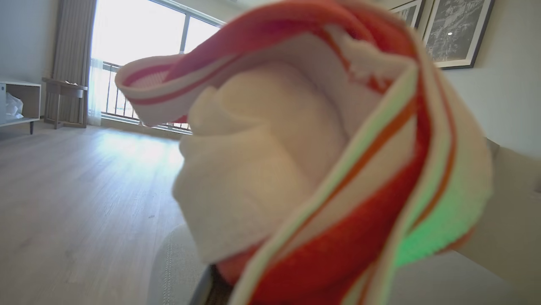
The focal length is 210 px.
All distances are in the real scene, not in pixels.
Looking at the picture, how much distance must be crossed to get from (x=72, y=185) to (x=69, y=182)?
0.151ft

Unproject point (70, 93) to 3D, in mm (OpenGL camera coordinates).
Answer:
(-2309, 672, -2333)

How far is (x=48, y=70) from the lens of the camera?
92.04 inches

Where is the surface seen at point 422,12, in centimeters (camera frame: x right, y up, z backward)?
(116.9, 107.5, -155.8)

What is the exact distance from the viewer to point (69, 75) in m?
2.492

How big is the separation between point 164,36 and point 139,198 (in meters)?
2.775

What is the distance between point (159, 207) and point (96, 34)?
277.1cm

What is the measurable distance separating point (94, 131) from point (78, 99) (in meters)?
0.419

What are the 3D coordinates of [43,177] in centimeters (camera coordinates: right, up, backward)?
(-141.0, -15.6, -124.2)

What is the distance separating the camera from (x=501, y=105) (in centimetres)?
104.8

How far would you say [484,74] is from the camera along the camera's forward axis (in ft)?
3.757

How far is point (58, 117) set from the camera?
232.5 cm

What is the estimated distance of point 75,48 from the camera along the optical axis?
2.477m

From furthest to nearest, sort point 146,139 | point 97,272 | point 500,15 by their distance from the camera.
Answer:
point 146,139, point 500,15, point 97,272

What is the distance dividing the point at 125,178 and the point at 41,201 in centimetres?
50.1

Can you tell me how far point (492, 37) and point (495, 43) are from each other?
5.2 centimetres

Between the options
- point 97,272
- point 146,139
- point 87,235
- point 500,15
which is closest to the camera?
point 97,272

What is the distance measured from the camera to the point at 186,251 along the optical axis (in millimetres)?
440

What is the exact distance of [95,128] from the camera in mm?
2707

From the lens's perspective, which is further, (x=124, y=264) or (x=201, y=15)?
(x=201, y=15)

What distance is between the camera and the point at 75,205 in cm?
106.4

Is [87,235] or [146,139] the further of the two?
[146,139]
